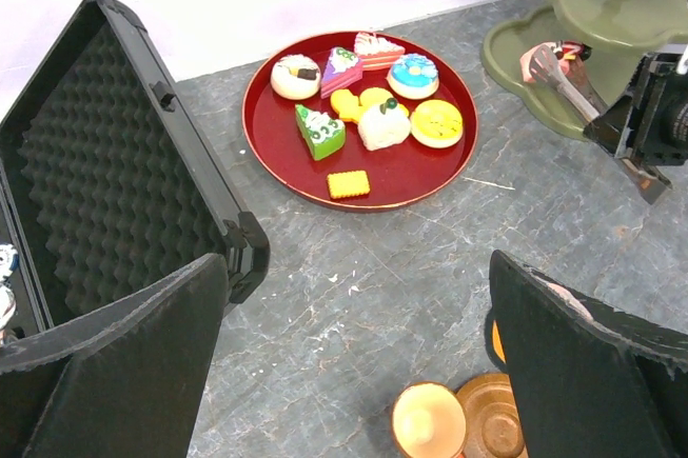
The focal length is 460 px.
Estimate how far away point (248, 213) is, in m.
0.338
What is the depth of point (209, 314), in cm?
13.1
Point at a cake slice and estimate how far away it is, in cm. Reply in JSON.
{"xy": [322, 131], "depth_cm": 54.5}
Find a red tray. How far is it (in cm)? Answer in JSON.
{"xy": [412, 168], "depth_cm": 57.0}
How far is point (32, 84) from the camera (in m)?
0.462
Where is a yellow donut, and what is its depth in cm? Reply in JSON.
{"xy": [437, 121], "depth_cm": 57.8}
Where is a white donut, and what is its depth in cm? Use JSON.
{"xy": [294, 71], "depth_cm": 59.9}
